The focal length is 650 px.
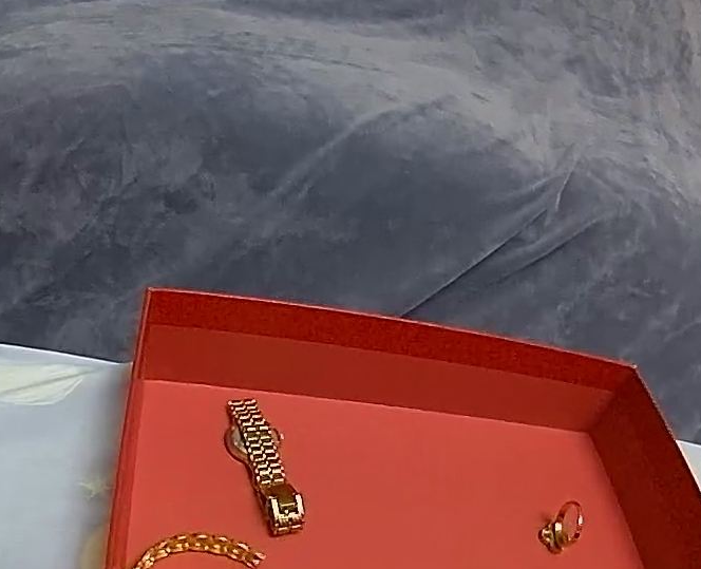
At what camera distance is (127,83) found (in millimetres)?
618

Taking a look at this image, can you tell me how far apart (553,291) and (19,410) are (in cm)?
67.3

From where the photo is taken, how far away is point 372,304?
73.1 centimetres

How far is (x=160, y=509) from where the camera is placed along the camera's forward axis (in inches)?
8.63

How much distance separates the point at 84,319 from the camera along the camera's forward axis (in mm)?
668

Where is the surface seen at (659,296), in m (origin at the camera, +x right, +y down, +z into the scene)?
(0.420, -0.008, 0.825)

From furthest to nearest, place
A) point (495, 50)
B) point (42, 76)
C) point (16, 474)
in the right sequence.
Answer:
point (495, 50)
point (42, 76)
point (16, 474)

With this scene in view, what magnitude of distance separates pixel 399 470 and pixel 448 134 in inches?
20.69

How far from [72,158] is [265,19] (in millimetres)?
375

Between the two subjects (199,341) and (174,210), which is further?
(174,210)

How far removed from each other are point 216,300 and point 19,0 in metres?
0.766

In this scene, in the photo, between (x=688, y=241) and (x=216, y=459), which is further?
(x=688, y=241)

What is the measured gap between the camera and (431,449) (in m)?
0.287

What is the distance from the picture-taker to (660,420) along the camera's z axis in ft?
0.934

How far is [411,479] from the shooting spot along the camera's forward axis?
0.884 ft

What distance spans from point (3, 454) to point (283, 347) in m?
0.122

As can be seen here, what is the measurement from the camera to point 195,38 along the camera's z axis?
709 mm

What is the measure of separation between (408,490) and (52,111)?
52.5 cm

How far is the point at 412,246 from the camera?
0.724 metres

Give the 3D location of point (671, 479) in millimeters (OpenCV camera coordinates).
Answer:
(152, 78, 267)

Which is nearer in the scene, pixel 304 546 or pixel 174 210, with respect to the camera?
pixel 304 546

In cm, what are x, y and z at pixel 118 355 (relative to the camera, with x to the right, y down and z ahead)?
(-25.4, 7.4, 68.8)

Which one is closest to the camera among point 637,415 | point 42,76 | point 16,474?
point 16,474
